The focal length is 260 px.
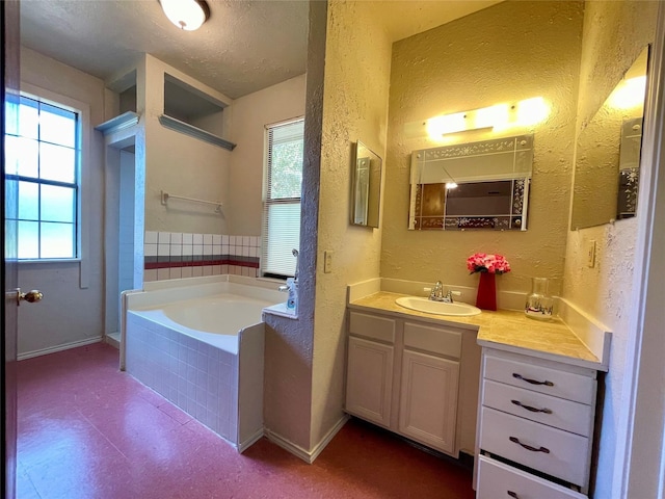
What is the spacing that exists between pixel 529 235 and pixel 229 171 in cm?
297

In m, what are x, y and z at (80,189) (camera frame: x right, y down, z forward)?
(-2.54, -0.60, 2.64)

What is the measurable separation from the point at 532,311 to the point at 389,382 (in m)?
0.93

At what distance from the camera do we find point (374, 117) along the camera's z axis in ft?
6.26

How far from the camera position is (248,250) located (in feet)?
9.78

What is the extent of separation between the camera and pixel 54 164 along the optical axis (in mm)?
2521

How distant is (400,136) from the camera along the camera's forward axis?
2047 millimetres

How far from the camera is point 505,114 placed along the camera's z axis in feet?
5.51

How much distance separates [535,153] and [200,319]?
119 inches

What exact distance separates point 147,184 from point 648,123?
10.1 ft

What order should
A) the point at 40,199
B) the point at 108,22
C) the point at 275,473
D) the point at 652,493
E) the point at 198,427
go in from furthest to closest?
the point at 40,199
the point at 108,22
the point at 198,427
the point at 275,473
the point at 652,493

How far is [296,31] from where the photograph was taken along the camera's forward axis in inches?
81.0

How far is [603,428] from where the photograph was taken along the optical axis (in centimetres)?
97

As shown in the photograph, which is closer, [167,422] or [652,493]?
[652,493]

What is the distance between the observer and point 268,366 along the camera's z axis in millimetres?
1607

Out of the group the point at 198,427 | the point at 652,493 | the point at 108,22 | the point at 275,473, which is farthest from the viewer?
the point at 108,22

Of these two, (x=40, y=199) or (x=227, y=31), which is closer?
(x=227, y=31)

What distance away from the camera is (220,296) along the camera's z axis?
2939 millimetres

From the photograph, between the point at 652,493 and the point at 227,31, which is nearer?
the point at 652,493

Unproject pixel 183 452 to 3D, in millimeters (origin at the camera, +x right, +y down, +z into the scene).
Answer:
(-834, 1136, 1466)

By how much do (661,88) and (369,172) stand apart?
4.22ft

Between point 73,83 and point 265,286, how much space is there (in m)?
2.72

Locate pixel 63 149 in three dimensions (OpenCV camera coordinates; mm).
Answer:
(-2638, -985, 2574)
